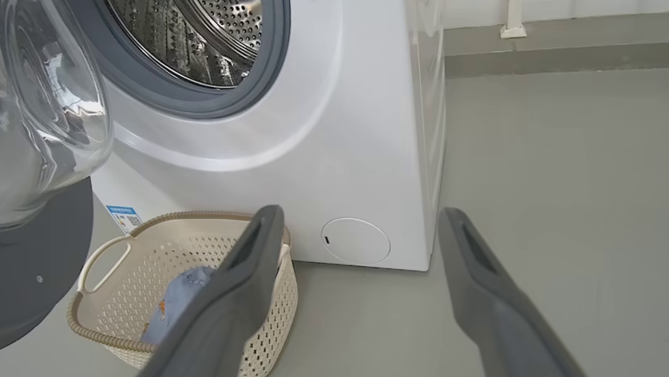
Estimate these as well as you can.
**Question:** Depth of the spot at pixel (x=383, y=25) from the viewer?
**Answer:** 37.6 centimeters

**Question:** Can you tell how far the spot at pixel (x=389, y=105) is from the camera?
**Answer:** 43.2 centimeters

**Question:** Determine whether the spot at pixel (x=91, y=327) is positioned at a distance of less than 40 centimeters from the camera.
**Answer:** no

